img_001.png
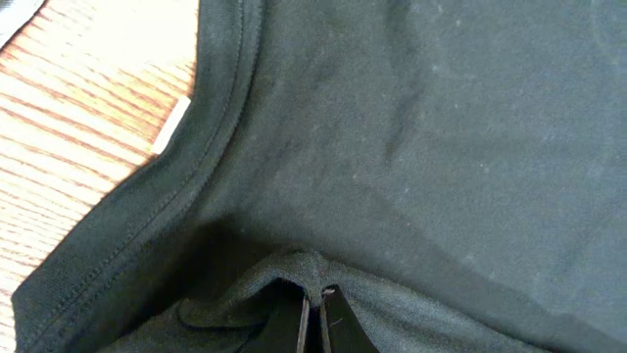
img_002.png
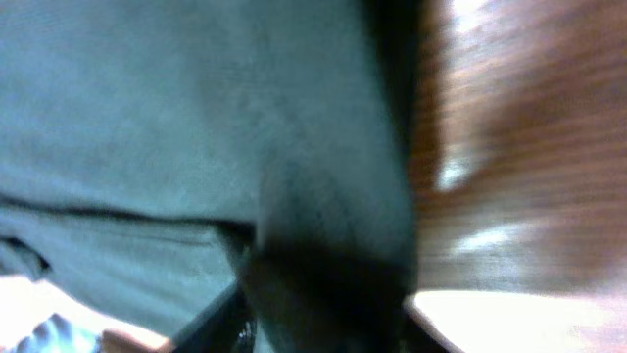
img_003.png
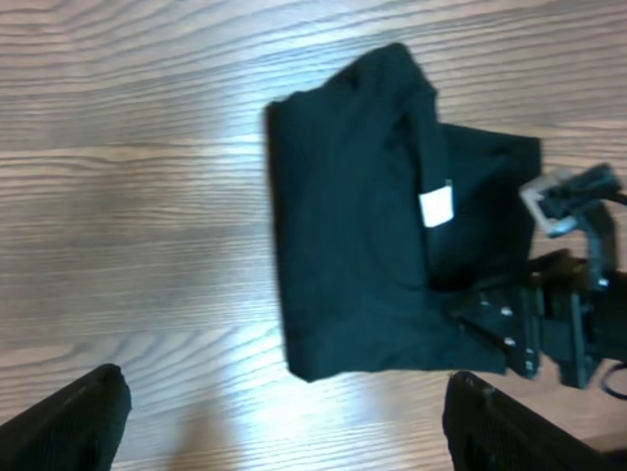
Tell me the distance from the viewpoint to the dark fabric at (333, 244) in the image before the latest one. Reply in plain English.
The distance from the camera to the dark fabric at (333, 244) in the image before the latest one is 7.9 cm.
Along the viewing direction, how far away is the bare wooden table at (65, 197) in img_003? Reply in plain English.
Measured from the camera, the bare wooden table at (65, 197) in img_003 is 31.9 cm away.
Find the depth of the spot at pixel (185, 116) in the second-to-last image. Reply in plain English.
The distance between the lens and the spot at pixel (185, 116) in the second-to-last image is 8.3 cm.
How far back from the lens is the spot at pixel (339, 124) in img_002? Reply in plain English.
Relative to the camera, the spot at pixel (339, 124) in img_002 sits at a depth of 6.3 cm.
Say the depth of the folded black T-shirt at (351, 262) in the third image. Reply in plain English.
The folded black T-shirt at (351, 262) in the third image appears at a camera distance of 37.1 cm.
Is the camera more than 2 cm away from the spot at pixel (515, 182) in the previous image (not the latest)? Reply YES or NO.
YES
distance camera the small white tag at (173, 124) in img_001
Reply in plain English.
The small white tag at (173, 124) in img_001 has a depth from the camera of 13.8 cm.
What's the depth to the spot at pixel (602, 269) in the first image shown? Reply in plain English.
Measured from the camera, the spot at pixel (602, 269) in the first image shown is 20.4 cm away.
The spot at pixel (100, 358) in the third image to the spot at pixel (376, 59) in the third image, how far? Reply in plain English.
Measured in 3D, the distance from the spot at pixel (100, 358) in the third image to the spot at pixel (376, 59) in the third image is 33.9 cm.
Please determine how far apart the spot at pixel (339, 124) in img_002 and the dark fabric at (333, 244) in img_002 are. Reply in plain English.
The segment joining the spot at pixel (339, 124) in img_002 and the dark fabric at (333, 244) in img_002 has a length of 3.2 cm.
